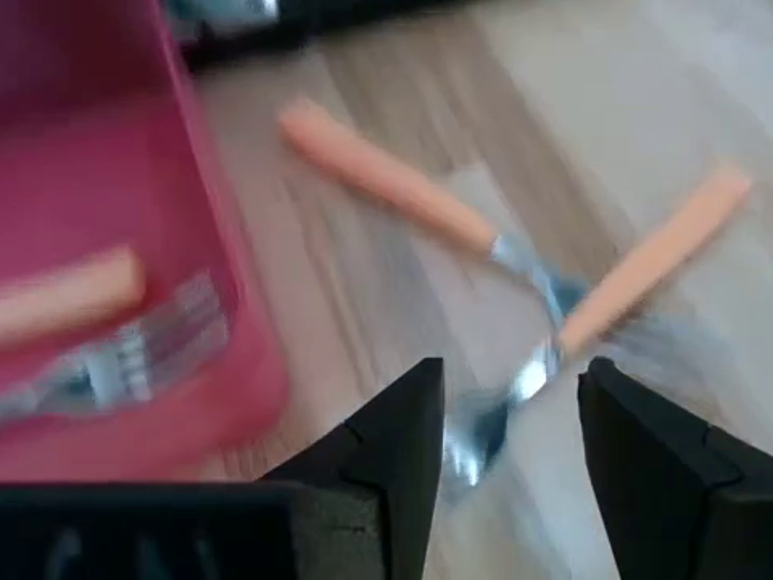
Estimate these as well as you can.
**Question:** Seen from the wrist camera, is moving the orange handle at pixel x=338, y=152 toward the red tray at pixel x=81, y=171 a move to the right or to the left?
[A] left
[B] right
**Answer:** A

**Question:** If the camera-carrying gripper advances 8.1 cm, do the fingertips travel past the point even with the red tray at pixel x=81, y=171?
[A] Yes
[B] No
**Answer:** B

